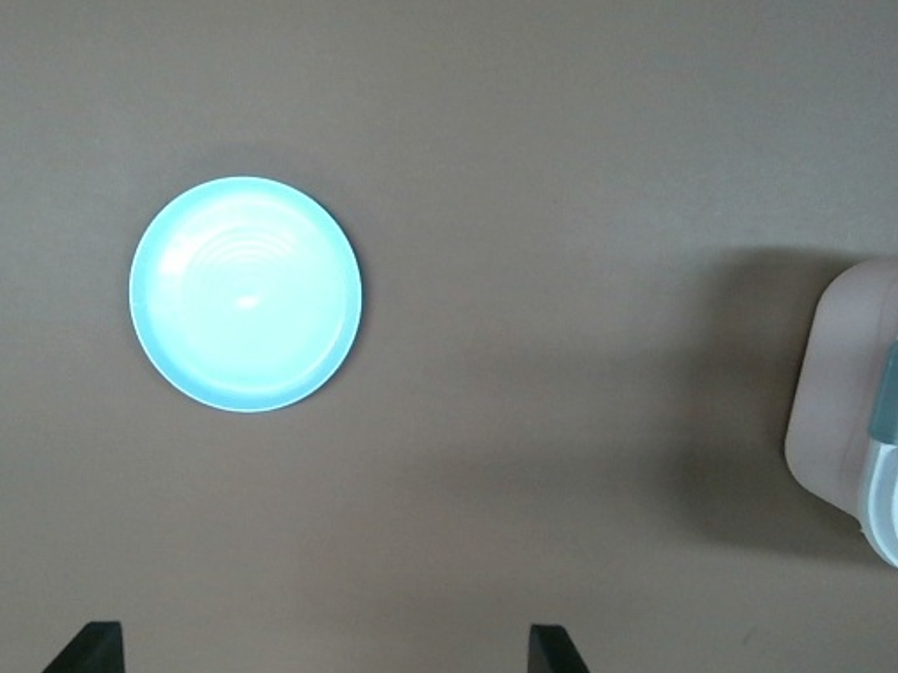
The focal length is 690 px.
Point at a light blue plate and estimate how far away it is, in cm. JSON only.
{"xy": [247, 291], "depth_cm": 55.9}
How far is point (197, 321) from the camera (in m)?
0.56
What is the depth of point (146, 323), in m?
0.56
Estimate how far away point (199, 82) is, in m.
0.54
